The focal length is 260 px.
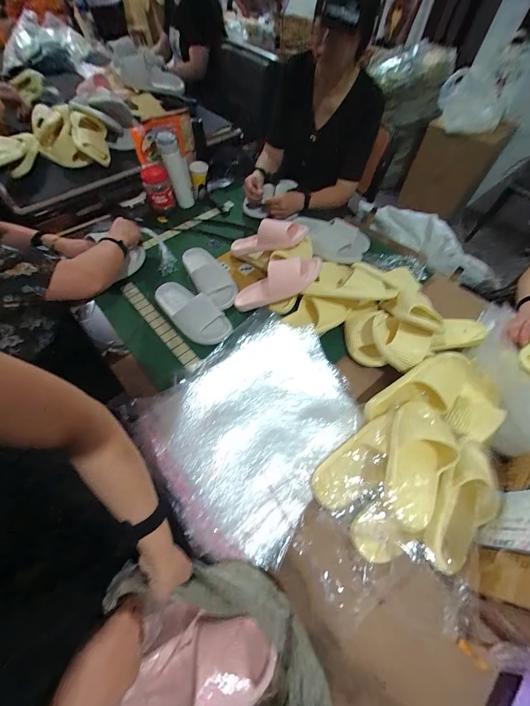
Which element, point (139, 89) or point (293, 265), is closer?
point (293, 265)

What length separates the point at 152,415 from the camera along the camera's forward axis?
1.880 ft

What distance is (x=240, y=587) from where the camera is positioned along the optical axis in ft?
1.416

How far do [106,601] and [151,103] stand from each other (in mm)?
1437

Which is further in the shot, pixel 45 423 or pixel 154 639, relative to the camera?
pixel 154 639

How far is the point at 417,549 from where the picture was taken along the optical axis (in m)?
0.382

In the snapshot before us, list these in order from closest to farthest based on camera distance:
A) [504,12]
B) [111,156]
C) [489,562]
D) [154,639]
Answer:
[489,562], [154,639], [111,156], [504,12]

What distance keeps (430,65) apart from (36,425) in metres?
2.717

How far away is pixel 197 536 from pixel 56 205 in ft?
3.601

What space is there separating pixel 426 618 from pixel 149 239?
1.159 m

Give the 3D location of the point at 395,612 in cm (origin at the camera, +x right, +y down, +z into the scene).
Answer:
(21.6, 42.8, 43.4)

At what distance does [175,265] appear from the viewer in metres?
0.835

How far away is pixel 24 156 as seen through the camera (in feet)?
2.892

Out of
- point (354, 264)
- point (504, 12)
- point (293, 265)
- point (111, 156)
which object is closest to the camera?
point (293, 265)

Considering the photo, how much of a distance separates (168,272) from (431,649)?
3.298 ft

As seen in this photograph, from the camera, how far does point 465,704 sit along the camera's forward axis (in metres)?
0.386

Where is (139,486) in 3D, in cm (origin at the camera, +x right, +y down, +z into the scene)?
(-16.3, 17.3, 34.0)

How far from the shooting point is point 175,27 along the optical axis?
1.312m

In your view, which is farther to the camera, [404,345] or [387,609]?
[404,345]

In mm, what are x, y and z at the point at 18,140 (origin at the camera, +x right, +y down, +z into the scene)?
(-811, -700, 865)

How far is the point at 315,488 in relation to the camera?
50.8 centimetres

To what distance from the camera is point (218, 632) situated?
450mm

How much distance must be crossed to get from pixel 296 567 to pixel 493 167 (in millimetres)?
2572
